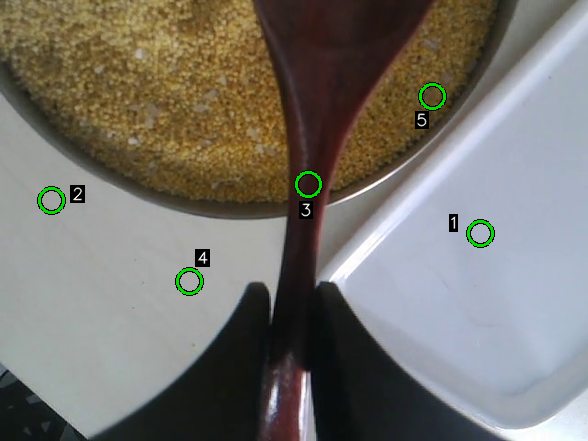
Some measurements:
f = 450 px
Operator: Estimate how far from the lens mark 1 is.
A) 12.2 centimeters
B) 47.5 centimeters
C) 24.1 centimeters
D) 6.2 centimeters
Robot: C
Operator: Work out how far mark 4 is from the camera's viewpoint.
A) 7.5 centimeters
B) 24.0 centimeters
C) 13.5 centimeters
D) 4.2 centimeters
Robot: B
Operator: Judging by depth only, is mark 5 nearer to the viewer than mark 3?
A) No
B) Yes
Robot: A
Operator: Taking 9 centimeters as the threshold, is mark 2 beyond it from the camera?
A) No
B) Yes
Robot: B
